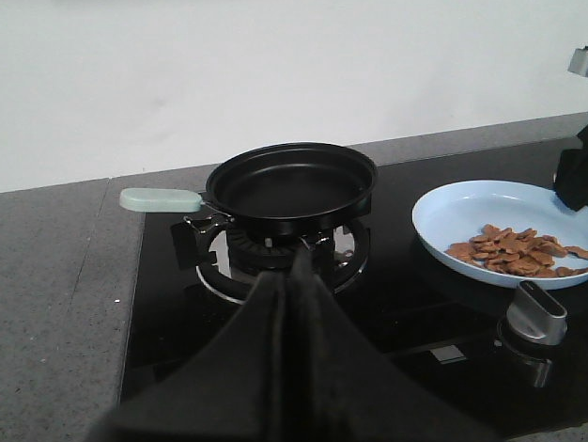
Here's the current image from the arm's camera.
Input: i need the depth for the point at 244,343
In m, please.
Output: approximately 0.083 metres
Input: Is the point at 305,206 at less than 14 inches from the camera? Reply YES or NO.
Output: NO
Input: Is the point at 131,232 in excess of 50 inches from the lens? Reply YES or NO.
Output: NO
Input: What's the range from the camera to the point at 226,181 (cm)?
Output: approximately 47.6 centimetres
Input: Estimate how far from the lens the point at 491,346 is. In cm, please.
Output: approximately 36.1 centimetres
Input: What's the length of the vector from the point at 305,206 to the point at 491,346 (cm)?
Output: approximately 19.9 centimetres
